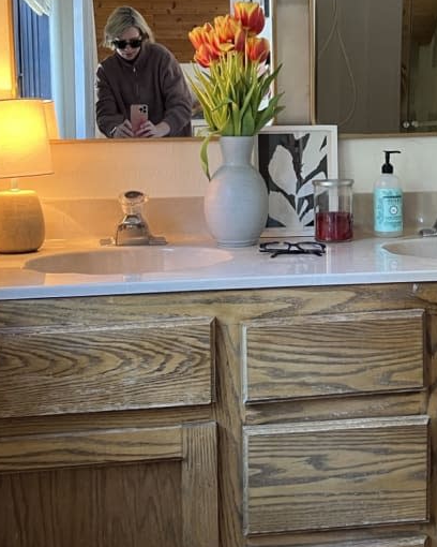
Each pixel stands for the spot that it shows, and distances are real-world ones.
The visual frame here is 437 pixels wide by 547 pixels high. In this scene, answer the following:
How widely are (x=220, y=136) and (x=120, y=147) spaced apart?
0.87ft

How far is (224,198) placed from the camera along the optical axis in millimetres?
2096

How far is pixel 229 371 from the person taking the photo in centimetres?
174

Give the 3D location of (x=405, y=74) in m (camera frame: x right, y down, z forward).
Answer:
(0.46, -0.49, 2.30)

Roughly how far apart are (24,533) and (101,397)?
0.92ft

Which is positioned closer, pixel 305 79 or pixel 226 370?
pixel 226 370

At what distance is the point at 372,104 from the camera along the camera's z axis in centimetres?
231

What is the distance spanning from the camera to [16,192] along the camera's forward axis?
80.8 inches

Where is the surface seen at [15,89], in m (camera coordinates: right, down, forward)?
(-0.46, -0.42, 2.18)

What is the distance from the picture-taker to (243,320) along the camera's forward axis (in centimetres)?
173

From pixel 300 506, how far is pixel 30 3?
4.12 feet

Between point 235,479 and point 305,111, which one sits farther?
point 305,111

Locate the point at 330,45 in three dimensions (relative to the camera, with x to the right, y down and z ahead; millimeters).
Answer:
(271, -553, 2264)

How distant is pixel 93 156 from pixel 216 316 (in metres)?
0.70

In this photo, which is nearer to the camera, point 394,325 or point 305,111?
point 394,325

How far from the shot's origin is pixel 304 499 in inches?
69.6

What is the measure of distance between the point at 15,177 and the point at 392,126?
922mm

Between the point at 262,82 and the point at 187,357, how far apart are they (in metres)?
0.73

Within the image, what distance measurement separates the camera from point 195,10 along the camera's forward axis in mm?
2193

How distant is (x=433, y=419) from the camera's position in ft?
5.91

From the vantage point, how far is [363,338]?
1.75 metres
